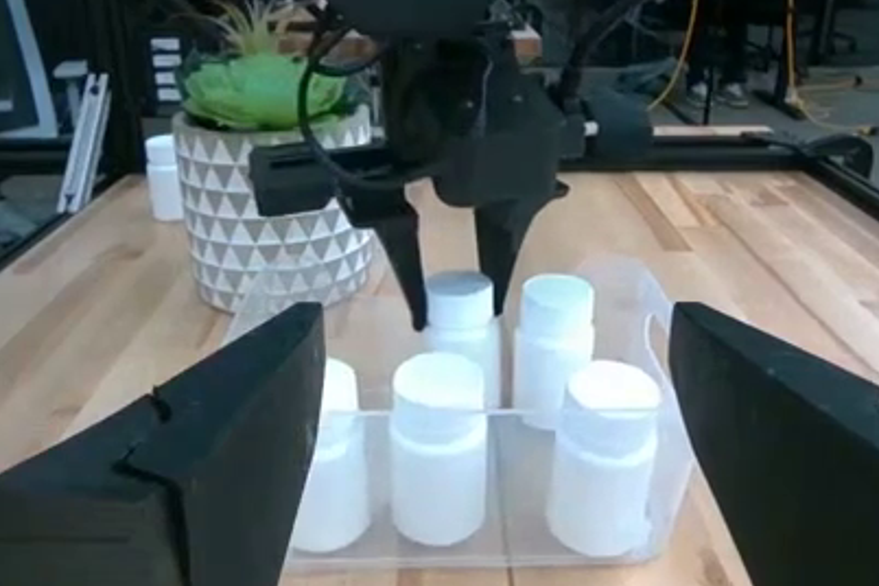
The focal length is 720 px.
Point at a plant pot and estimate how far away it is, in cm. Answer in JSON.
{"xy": [307, 245], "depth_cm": 45.9}
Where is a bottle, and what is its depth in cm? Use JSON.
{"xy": [462, 333], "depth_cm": 34.8}
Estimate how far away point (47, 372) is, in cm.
41.6
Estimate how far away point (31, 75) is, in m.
2.26
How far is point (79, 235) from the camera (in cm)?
60.7
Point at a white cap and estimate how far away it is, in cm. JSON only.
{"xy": [458, 289], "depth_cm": 35.0}
